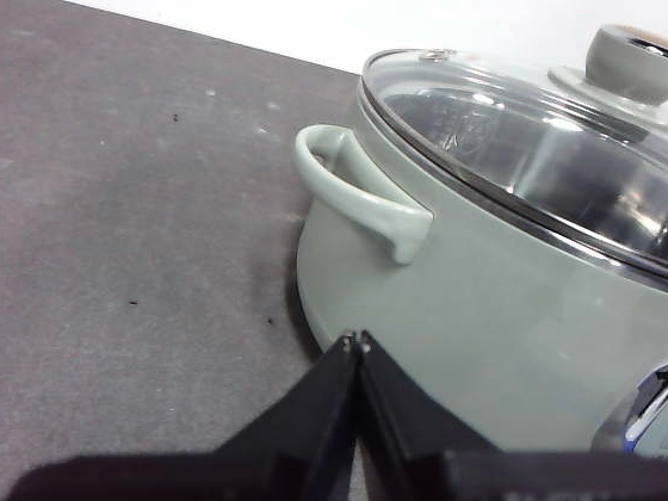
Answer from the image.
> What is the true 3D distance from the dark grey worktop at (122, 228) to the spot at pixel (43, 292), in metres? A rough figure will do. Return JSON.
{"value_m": 0.07}
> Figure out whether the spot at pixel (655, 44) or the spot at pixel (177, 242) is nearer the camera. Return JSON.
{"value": "spot at pixel (655, 44)"}
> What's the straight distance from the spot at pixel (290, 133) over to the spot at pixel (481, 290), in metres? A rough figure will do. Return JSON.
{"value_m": 0.36}
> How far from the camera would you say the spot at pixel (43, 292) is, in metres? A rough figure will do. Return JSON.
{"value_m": 0.29}
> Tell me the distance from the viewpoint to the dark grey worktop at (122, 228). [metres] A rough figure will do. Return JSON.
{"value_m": 0.35}
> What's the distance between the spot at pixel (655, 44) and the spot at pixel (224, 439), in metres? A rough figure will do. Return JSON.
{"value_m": 0.30}
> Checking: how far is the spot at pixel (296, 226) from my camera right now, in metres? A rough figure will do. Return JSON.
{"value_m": 0.40}
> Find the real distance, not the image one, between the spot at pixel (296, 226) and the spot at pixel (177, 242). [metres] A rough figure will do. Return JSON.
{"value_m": 0.09}
